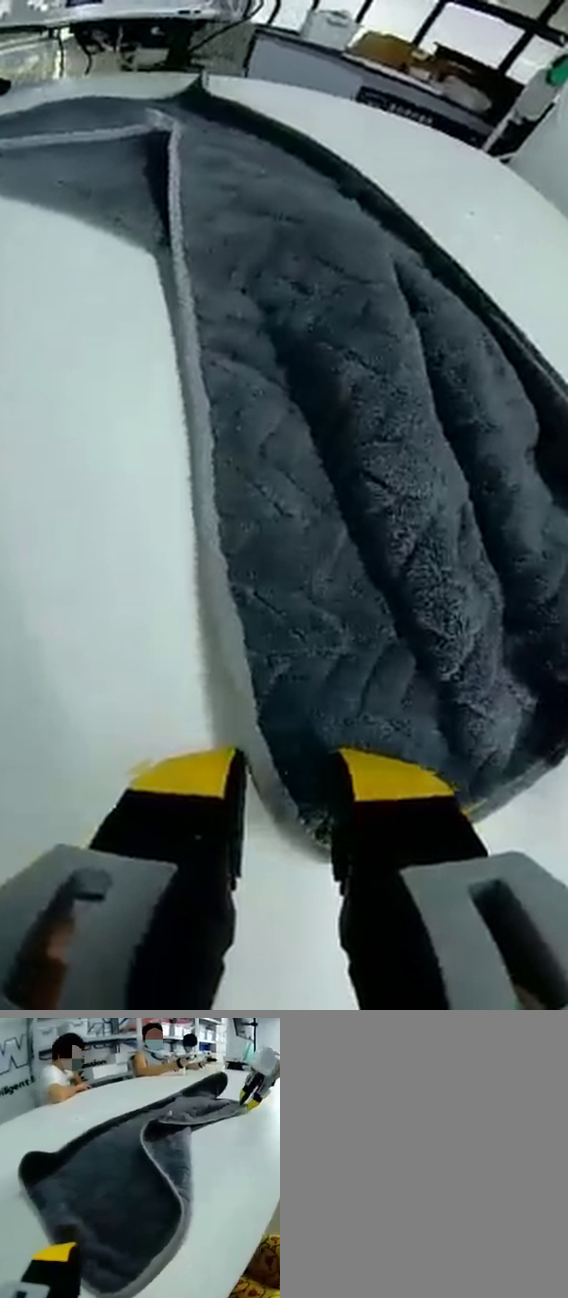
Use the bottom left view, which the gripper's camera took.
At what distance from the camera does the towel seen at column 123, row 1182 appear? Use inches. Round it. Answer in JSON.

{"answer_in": 11}

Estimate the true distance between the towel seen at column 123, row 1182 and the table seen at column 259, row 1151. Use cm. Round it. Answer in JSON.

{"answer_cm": 25}

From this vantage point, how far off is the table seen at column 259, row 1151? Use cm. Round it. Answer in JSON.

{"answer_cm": 30}

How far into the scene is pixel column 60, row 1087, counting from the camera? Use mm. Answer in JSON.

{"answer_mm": 1013}

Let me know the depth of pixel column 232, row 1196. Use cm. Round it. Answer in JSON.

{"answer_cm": 22}

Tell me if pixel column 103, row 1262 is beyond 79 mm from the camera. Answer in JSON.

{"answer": true}

